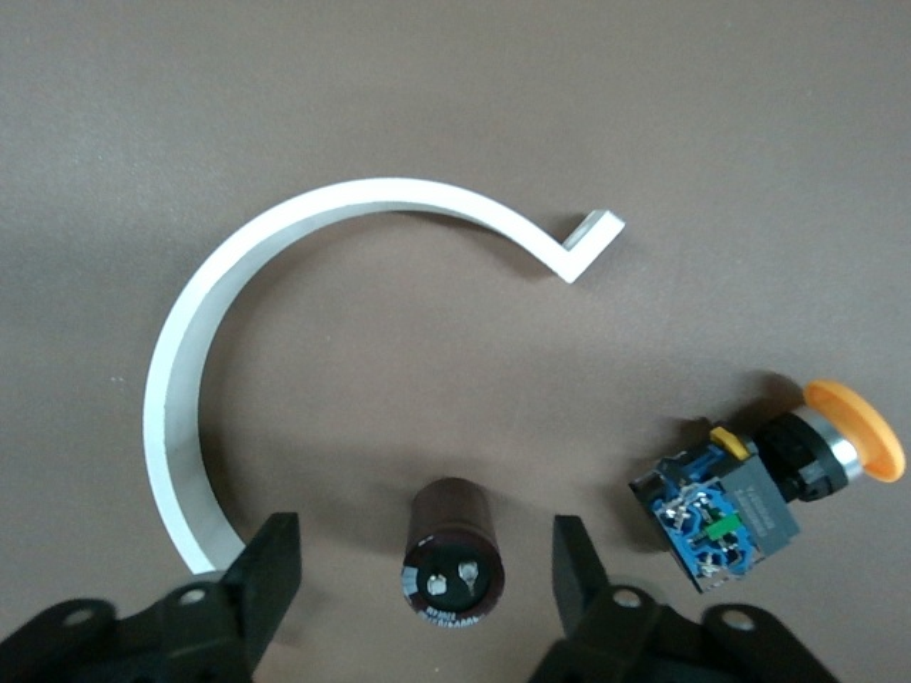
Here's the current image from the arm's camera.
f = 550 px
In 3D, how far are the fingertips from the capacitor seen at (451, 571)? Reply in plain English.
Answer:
Distance is 1.6 centimetres.
